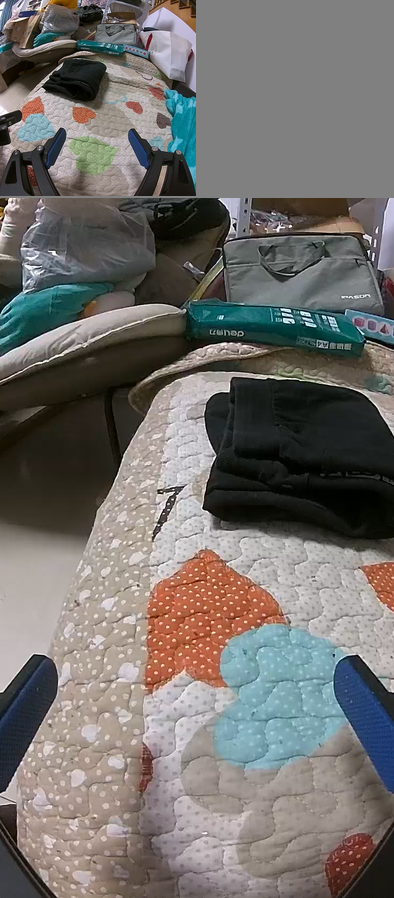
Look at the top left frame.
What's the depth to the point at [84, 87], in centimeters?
Around 22.7 cm.
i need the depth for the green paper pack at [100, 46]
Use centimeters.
The green paper pack at [100, 46] sits about 53.6 cm away.
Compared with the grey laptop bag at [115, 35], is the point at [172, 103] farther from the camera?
Nope.
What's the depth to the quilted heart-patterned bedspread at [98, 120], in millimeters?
Estimated at 222 mm.
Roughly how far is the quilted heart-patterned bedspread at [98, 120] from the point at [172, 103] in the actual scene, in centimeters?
Estimated: 29.1 cm.
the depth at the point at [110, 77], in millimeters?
Somewhere near 379 mm.
